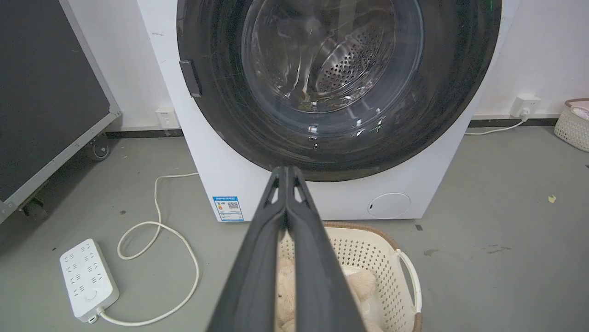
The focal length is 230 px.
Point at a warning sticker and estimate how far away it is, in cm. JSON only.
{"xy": [226, 202], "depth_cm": 62.0}
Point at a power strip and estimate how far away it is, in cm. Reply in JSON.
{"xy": [93, 291], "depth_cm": 53.9}
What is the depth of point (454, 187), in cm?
78.0
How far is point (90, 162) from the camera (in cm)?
103.9
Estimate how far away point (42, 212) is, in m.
0.746
